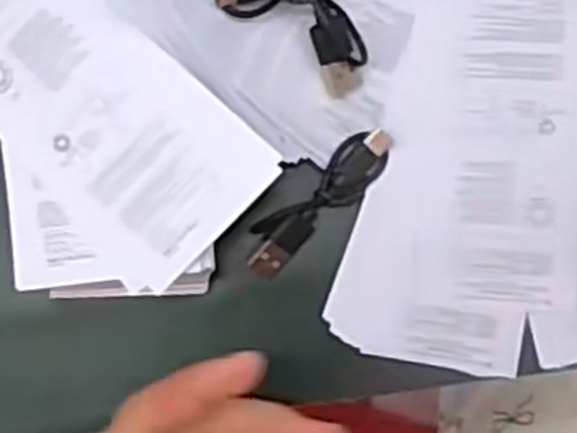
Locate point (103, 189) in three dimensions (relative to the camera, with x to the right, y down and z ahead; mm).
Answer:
(-59, -9, 304)

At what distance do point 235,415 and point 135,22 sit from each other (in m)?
0.128

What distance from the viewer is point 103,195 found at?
303mm

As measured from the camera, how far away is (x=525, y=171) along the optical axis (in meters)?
0.347

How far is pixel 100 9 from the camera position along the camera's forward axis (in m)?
0.302

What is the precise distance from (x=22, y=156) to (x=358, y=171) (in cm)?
11.3

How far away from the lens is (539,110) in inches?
13.67

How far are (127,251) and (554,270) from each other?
150mm

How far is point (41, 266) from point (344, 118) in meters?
0.116

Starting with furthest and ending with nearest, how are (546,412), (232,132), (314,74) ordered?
(546,412) > (314,74) > (232,132)

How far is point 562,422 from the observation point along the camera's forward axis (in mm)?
491

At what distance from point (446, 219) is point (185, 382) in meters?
0.117

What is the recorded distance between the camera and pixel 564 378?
19.41 inches

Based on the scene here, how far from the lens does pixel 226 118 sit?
299 millimetres

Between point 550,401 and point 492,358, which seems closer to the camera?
point 492,358

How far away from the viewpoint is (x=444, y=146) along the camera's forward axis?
0.346 metres

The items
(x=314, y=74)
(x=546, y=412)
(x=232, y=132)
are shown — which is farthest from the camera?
(x=546, y=412)

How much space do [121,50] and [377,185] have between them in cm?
10.3

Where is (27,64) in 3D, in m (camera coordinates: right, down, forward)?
(-0.082, -0.048, 0.303)

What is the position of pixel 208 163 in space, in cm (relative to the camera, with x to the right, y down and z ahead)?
(-2.5, -1.6, 30.1)

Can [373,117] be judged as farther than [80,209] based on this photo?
Yes

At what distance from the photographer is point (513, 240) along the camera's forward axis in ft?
1.136

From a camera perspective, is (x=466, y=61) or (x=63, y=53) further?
(x=466, y=61)
